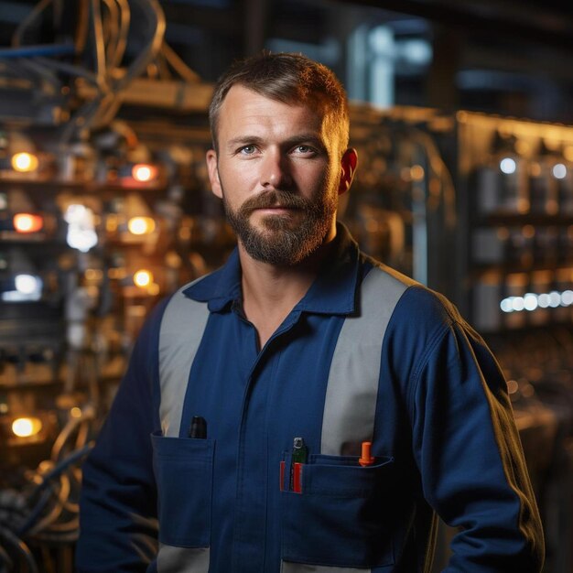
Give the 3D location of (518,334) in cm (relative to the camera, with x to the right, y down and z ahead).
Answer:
(97, 20, 335)

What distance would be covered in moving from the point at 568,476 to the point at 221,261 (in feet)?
5.62

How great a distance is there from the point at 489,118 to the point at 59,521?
6.98ft

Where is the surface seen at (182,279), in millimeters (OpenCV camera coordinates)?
(-304, -20, 2354)

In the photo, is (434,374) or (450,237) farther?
(450,237)

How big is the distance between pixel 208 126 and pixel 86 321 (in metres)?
0.75

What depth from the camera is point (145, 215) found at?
2.27m

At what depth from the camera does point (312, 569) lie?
1.28 m

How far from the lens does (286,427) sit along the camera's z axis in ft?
4.28

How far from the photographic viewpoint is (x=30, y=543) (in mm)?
2041

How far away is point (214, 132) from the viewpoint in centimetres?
143

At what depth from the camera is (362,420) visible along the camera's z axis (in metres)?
1.27

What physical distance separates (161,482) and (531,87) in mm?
7340

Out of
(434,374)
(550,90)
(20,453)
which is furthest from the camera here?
(550,90)

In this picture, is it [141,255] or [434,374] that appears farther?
[141,255]

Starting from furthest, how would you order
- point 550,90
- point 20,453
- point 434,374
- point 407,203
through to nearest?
1. point 550,90
2. point 407,203
3. point 20,453
4. point 434,374

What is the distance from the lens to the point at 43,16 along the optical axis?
217 cm

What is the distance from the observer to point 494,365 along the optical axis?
1.30 meters

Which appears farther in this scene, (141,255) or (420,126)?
(420,126)

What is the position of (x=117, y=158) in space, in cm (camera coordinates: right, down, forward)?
(-47, -35, 222)

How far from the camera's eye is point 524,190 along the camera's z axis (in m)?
3.20

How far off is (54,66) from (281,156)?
93 centimetres

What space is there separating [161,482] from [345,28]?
147 inches
